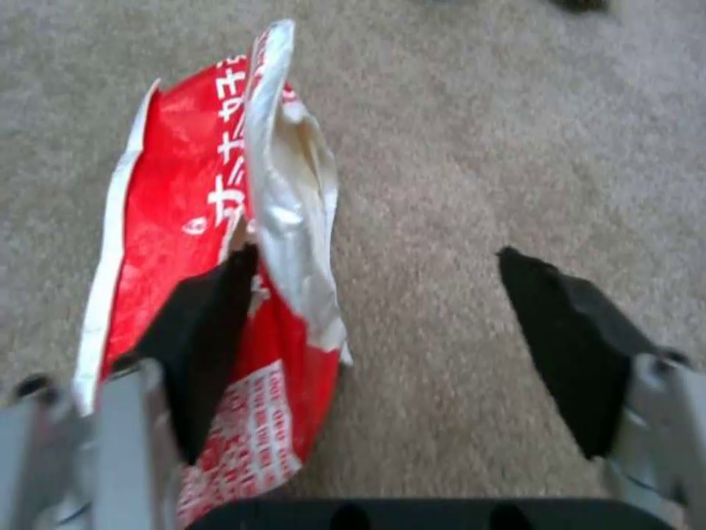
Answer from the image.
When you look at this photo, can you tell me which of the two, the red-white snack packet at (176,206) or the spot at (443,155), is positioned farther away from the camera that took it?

The spot at (443,155) lies farther out.

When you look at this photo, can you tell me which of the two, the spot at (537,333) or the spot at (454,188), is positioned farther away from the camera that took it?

The spot at (454,188) lies farther out.

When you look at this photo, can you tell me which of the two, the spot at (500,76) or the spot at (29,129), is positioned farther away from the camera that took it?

The spot at (500,76) lies farther out.

